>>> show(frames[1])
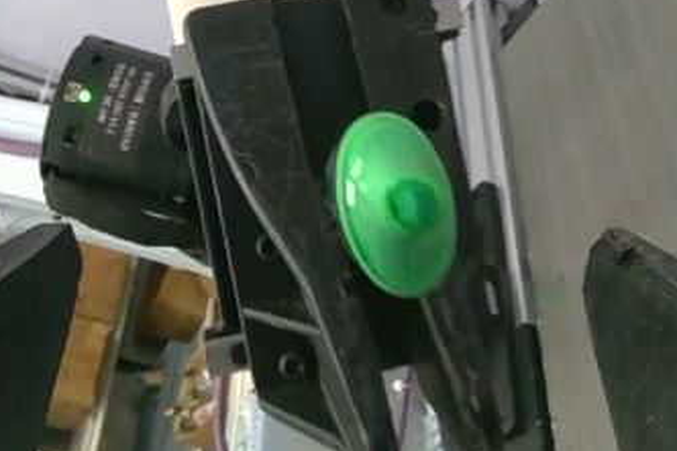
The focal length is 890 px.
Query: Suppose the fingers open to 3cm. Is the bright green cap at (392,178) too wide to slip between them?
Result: No
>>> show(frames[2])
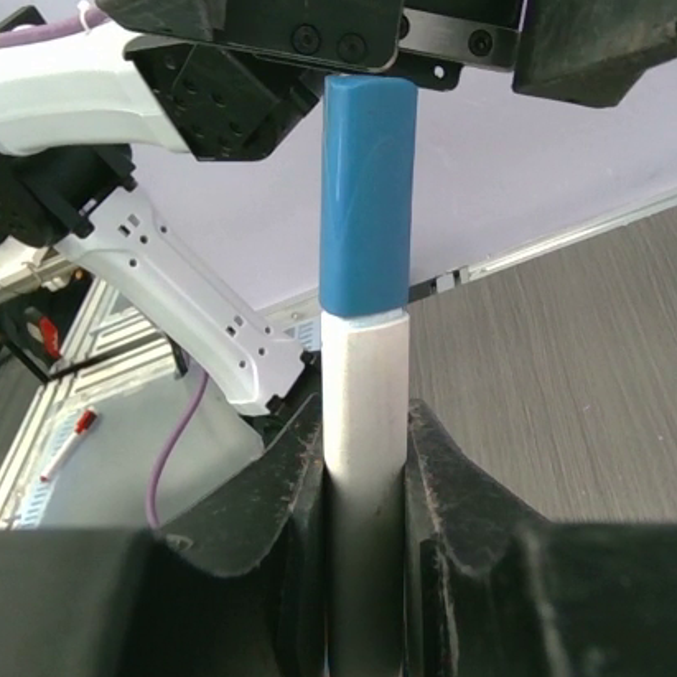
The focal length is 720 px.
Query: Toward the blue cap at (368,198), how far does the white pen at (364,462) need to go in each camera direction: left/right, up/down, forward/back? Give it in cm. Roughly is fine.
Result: 0cm to the right, 4cm up and 1cm back
